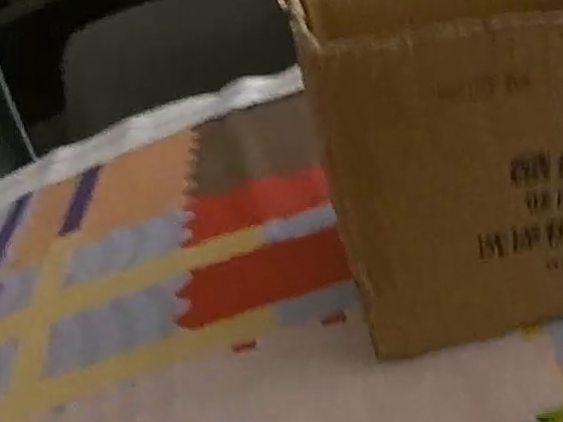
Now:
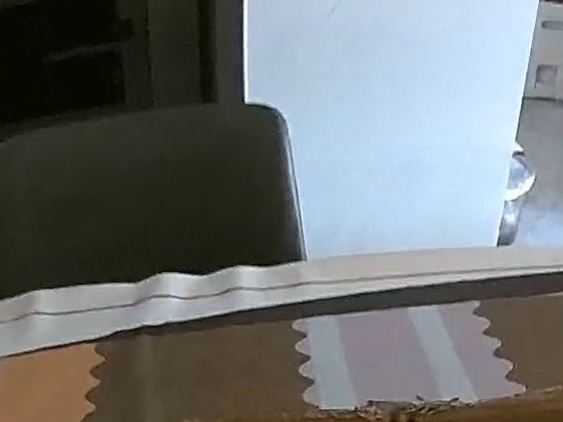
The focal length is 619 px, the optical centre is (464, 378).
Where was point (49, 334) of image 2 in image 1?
[147, 137]
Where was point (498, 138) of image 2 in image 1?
hidden
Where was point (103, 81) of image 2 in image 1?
hidden
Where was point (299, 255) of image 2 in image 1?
hidden
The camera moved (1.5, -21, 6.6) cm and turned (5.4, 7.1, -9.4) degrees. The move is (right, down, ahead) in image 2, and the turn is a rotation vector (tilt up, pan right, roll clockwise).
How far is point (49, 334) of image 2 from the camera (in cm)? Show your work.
In image 1: (147, 137)
Lens distortion: too large to triangulate
Depth by eye ~ 44.7 cm
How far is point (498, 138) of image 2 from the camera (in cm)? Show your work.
In image 1: hidden, so can't triangulate
Depth by eye ~ 132.0 cm
